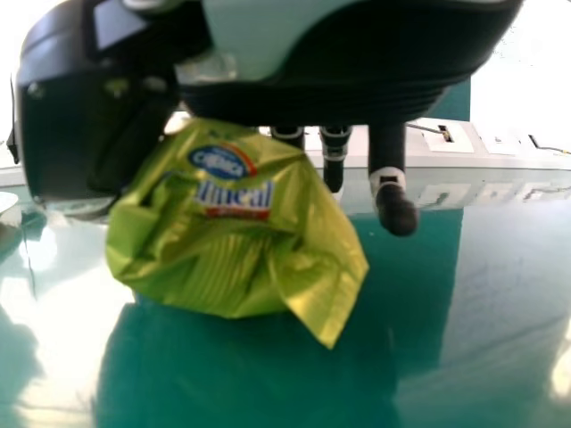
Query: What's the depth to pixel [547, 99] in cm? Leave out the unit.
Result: 78.0
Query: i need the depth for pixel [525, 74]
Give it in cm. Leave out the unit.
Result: 74.2
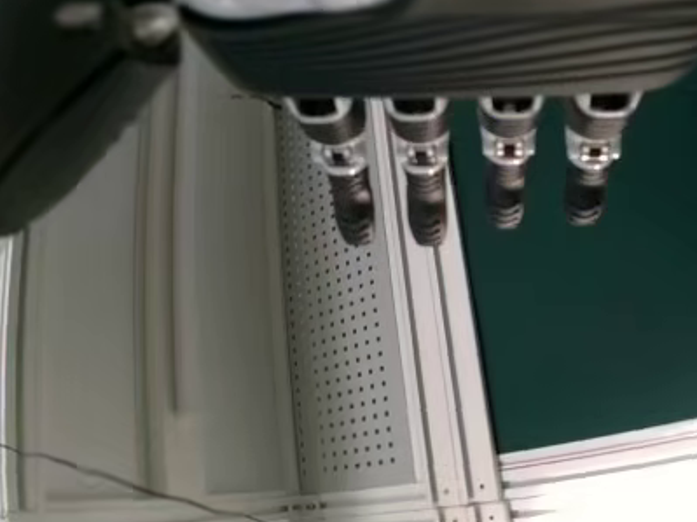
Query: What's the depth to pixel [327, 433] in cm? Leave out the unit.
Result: 99.5
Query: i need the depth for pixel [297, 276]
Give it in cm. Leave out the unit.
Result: 110.1
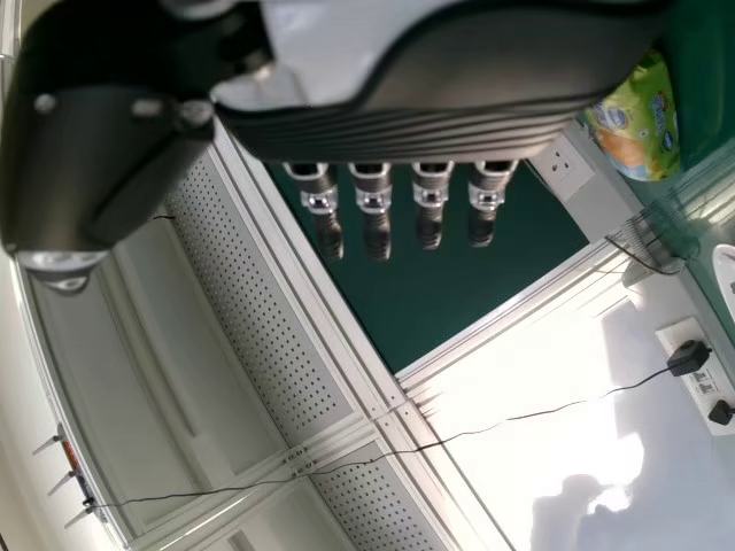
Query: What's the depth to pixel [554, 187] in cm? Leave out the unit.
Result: 68.5
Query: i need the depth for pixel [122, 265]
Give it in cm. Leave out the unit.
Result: 93.2
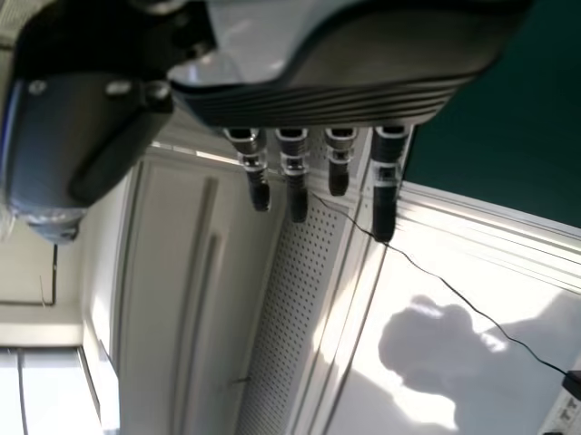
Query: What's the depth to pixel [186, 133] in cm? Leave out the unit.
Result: 74.2
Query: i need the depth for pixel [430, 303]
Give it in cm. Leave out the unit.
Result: 69.5
